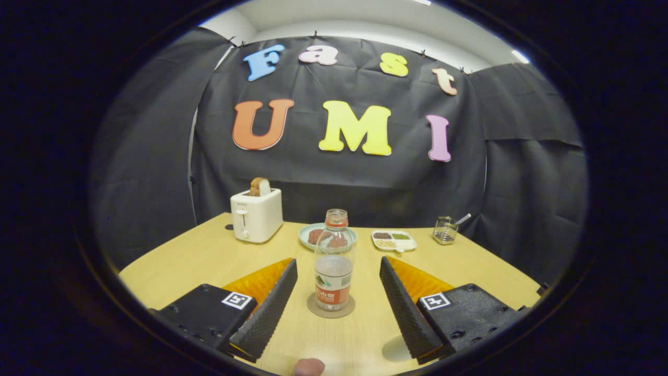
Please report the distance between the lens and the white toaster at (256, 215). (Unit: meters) 0.469 meters or so.
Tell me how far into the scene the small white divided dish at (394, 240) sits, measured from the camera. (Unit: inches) Close to 22.1 inches.
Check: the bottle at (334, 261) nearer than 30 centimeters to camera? yes
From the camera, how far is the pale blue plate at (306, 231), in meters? The camera is 0.597 meters from the pale blue plate at (306, 231).
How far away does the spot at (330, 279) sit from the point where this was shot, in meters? Estimated at 0.208 meters.
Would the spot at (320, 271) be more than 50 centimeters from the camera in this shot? no
